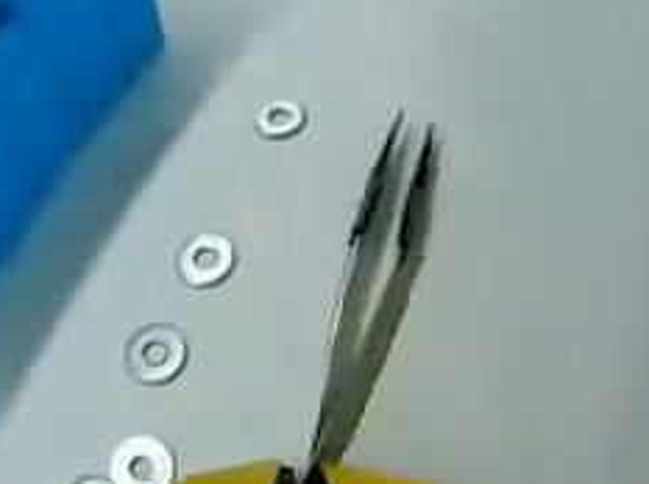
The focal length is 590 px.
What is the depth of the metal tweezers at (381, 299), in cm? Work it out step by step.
Actual size ≈ 1.9 cm
Edges: (337, 289), (408, 305)
Apparent size = √((408 − 337)² + (305 − 289)²) = 73 px
Depth = focal length × actual size / apparent size = 590 × 1.9 / 73 = 15.4 cm
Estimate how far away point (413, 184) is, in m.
0.163
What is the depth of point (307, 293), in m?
0.150
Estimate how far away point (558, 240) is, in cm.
15.2
